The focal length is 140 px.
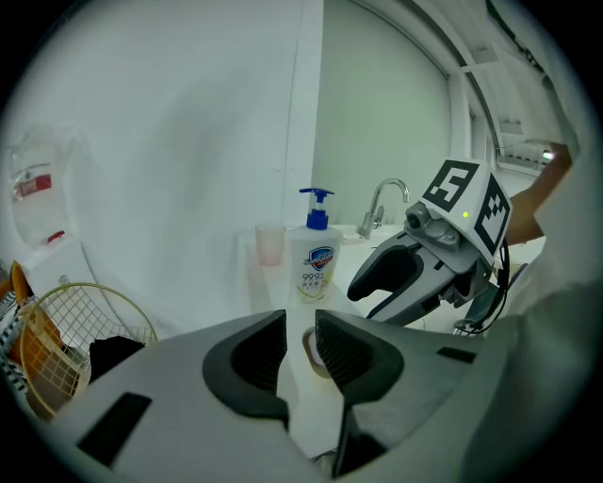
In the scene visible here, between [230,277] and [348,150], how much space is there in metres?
0.811

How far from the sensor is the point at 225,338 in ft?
0.201

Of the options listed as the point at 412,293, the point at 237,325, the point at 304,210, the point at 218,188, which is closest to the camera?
the point at 237,325

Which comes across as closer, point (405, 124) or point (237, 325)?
point (237, 325)

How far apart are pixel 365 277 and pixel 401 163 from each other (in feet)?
3.340

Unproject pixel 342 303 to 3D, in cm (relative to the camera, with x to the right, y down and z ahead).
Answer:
(8.0, 12.1, 25.9)

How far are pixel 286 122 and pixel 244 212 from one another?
0.334m

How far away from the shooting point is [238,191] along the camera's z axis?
42.4cm

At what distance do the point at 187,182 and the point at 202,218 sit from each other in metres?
0.127

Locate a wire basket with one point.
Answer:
(65, 330)

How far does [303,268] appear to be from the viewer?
19.8 cm

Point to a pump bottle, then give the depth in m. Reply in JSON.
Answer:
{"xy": [313, 259], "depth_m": 0.196}

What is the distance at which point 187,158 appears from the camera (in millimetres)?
333

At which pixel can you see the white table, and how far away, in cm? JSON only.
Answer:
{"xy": [268, 291], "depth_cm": 27.1}

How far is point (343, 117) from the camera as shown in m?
0.561

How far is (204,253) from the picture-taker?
46.0 centimetres

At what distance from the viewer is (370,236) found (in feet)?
1.948

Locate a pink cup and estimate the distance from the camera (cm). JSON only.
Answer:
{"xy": [268, 245], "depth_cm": 34.1}

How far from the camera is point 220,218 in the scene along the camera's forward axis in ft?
1.432

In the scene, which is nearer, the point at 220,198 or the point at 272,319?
the point at 272,319

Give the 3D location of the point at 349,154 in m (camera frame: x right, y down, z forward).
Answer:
(0.247, -0.449, 0.648)
